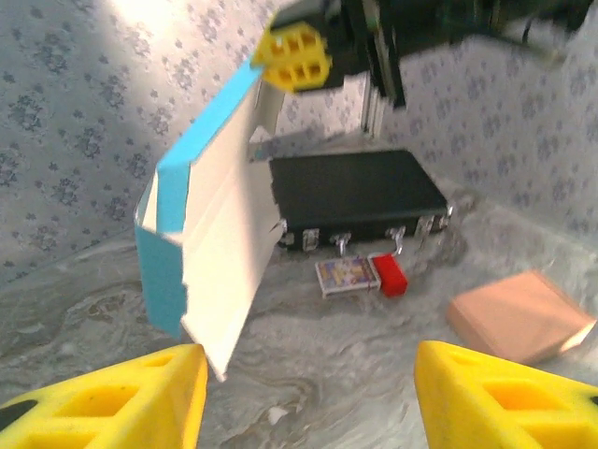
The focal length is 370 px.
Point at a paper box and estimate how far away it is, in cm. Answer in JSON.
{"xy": [208, 231], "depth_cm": 22.8}
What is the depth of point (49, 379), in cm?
44.7
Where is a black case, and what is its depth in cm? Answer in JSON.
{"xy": [356, 195], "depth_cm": 63.1}
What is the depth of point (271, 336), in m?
0.498
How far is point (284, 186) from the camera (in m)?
0.645
